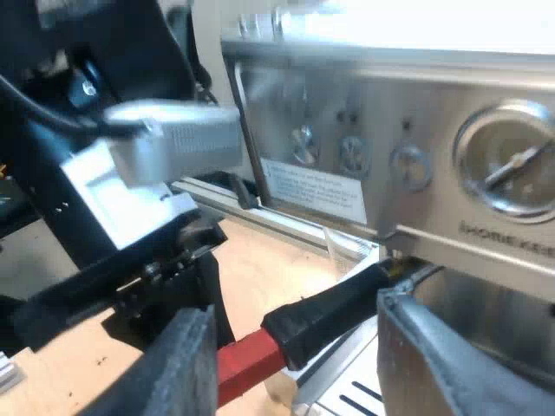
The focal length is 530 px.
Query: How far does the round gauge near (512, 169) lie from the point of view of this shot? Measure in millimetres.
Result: about 201 millimetres
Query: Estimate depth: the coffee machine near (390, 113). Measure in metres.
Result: about 0.225 metres
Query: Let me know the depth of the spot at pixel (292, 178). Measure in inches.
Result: about 11.4 inches
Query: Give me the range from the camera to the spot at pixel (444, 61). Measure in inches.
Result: about 7.8 inches
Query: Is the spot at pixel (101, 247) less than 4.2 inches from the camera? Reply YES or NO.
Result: NO
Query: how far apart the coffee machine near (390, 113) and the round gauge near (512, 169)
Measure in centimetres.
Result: about 5.4 centimetres
